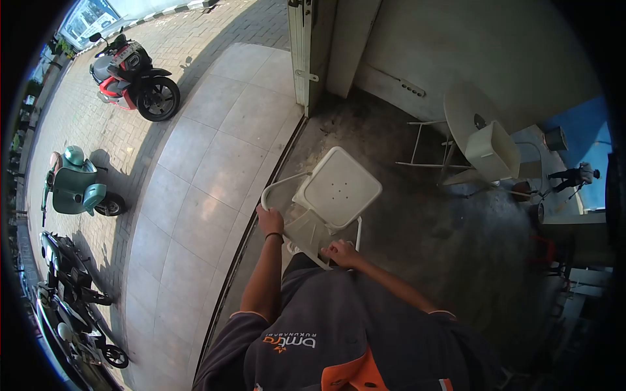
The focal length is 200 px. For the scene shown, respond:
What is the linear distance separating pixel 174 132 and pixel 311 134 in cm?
128.4

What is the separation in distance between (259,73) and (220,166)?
2.987ft

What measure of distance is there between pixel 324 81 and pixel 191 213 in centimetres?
147.4

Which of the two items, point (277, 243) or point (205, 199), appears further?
point (205, 199)

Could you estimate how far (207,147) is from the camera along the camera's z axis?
1.460 meters

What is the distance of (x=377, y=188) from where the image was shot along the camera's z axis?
103.8cm

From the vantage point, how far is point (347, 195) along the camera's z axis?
103.4 centimetres

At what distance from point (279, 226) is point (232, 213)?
1007mm

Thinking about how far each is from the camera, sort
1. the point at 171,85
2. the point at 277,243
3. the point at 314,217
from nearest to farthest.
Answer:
the point at 277,243, the point at 314,217, the point at 171,85

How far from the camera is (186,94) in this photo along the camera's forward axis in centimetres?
154.9

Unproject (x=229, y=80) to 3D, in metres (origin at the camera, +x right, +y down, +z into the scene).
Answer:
(-0.781, -1.112, 1.520)

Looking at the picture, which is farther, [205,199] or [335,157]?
[205,199]

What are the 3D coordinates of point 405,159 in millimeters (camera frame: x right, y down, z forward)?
(741, -324, 1489)

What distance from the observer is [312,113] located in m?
1.467

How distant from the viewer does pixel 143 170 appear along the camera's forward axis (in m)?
1.517

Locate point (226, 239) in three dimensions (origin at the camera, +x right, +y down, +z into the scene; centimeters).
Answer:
(-66.6, 30.9, 142.5)

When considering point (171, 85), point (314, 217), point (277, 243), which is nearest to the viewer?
point (277, 243)

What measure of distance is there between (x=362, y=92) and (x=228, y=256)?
1.694 meters

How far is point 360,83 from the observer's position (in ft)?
4.705

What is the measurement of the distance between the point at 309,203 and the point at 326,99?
3.075ft

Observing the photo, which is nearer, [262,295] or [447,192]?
[262,295]

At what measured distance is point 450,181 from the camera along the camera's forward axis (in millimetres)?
1349

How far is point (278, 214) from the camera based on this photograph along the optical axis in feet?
1.878
